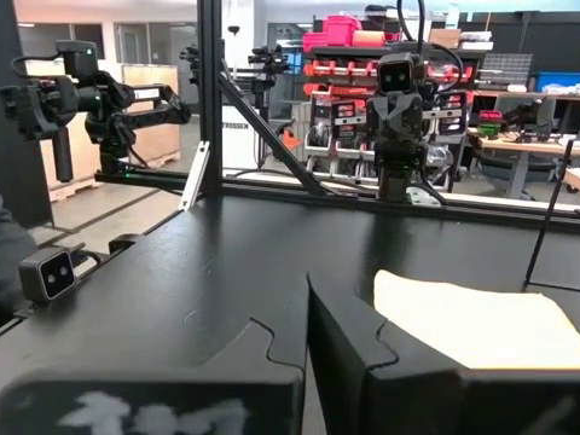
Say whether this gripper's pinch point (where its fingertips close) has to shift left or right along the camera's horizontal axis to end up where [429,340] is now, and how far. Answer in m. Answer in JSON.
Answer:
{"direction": "right", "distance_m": 0.127}

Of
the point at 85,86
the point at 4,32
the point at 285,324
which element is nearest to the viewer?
the point at 285,324

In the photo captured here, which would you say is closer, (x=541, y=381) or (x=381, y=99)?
(x=541, y=381)

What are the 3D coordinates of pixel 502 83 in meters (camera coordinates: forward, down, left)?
(3.586, -1.184, -1.874)

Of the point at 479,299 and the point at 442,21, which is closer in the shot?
the point at 479,299

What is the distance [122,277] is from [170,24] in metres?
4.064

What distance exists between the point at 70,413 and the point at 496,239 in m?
0.688

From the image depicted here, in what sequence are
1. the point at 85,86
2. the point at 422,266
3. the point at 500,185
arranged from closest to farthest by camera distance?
the point at 422,266
the point at 85,86
the point at 500,185

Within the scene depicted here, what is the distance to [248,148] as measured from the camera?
135.45 inches

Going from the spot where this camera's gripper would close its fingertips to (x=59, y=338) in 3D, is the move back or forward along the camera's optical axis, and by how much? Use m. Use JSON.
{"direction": "forward", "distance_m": 0.237}

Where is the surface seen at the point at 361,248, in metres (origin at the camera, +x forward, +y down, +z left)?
(0.576, 0.045, -0.103)

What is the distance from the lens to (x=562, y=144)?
2.230m

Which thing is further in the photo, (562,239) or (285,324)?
(562,239)

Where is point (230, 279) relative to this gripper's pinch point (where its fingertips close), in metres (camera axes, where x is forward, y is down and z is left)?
(0.358, 0.055, 0.076)

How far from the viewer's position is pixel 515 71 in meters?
3.668

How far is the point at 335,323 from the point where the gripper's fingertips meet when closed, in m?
0.035

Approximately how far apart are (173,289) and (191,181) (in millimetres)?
331

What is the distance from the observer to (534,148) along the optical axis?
7.137 ft

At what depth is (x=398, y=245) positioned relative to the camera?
58.7cm

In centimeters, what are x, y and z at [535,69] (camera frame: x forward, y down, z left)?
(374.5, -136.5, -226.1)

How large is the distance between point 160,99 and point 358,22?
6.272 ft

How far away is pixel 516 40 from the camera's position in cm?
370.9

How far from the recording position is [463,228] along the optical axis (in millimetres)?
665

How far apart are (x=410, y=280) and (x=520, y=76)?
3976 millimetres

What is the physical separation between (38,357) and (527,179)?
3.136 metres

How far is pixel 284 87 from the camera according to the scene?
3605 millimetres

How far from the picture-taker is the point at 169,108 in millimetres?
871
